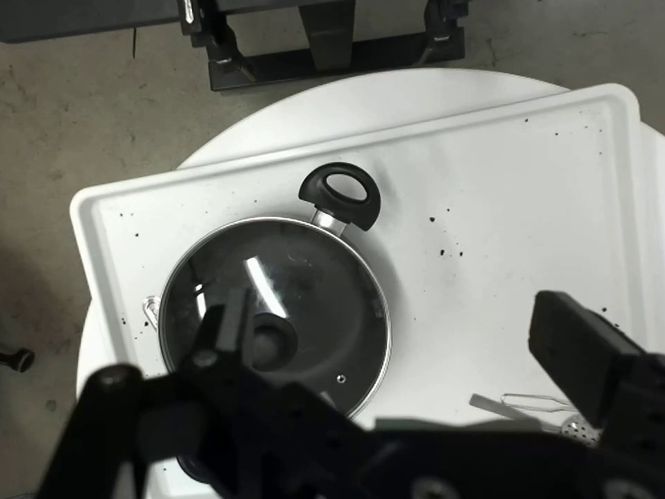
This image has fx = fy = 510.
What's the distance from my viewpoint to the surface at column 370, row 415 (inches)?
I'd estimate 26.3 in.
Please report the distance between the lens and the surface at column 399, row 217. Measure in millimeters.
The surface at column 399, row 217 sits about 614 mm away.
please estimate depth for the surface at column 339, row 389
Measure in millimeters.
It's 572 mm away.
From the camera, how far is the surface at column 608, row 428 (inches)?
Roughly 3.7 in.
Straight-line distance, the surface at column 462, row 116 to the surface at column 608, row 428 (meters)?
Close to 0.521 m.
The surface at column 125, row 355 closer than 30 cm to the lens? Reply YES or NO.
NO.
